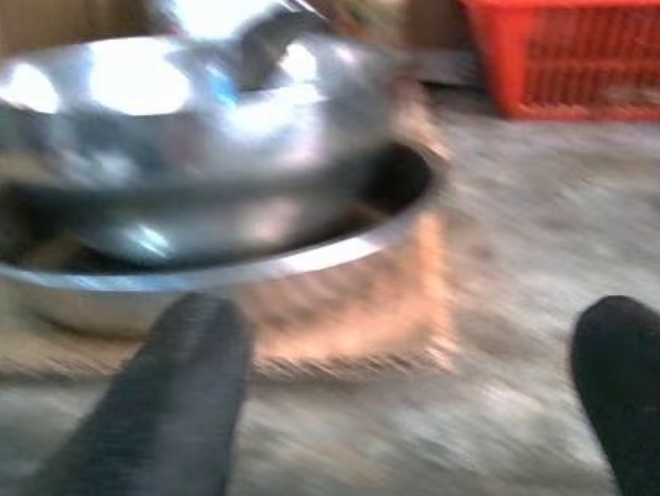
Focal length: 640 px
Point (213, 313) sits 95 mm from the camera.
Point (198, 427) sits 71 mm from the camera.
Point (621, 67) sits 420 mm from the camera.
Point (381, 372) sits 185 mm from the camera.
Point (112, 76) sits 272 mm from the camera.
